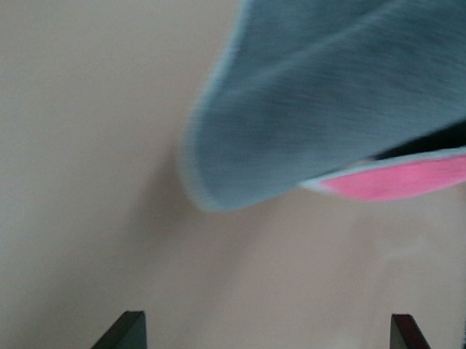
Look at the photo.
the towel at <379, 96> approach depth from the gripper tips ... 2.9 cm.
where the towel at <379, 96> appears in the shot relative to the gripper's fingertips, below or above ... Above.
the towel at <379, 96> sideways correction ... Right: 4.8 cm.
